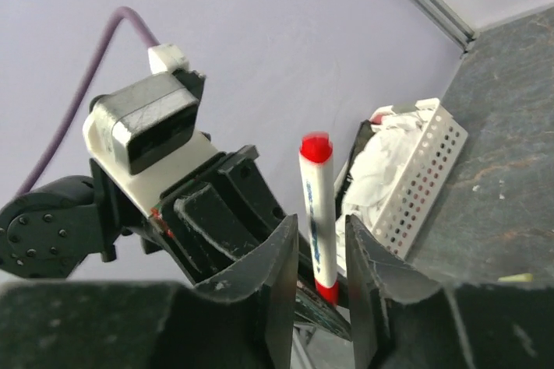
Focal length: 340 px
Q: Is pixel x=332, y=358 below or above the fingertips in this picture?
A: below
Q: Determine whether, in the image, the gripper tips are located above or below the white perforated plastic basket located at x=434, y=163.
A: below
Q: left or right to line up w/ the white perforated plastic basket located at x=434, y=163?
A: right
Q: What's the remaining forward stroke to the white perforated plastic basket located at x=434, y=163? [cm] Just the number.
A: 27
